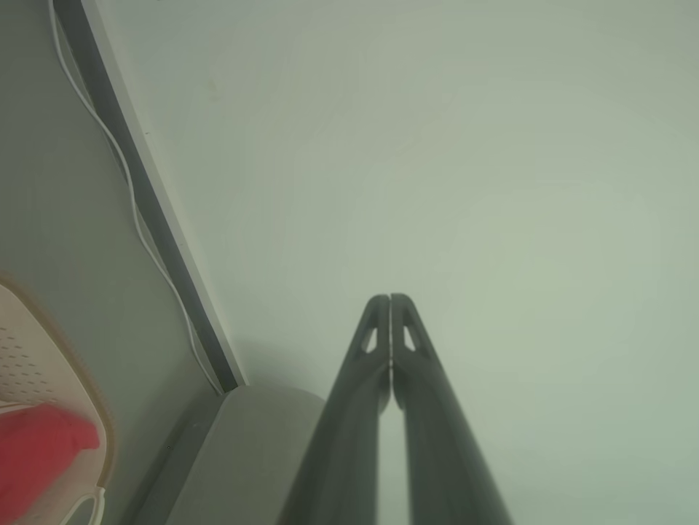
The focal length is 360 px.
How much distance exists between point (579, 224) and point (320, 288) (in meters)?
0.511

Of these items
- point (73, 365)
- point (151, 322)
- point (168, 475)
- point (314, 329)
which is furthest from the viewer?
point (314, 329)

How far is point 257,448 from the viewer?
0.651 meters

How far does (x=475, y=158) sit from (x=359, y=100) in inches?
8.16

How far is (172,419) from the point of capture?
2.521 feet

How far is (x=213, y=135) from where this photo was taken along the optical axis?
24.73 inches

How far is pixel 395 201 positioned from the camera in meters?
0.629

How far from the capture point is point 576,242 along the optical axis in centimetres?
59.9

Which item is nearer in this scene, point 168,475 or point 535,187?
point 535,187

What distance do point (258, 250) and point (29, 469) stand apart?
1.488 feet

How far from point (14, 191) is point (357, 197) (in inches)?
18.47

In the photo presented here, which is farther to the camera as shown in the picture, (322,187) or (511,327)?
(511,327)

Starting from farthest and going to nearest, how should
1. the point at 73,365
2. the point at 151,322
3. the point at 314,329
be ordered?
the point at 314,329
the point at 151,322
the point at 73,365

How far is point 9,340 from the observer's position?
1.254 ft

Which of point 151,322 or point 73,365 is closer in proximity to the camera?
point 73,365

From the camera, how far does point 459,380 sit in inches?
32.01

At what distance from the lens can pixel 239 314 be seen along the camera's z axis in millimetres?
848

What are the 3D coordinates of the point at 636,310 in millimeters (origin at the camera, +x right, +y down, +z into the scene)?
(567, 98, 642)

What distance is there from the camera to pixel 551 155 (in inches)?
21.05

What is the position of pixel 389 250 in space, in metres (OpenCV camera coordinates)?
(0.078, -0.023, 0.684)

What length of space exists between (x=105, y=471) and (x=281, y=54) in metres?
0.583

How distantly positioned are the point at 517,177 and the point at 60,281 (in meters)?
0.711

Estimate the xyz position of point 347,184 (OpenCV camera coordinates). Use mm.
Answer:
(-2, -138, 630)
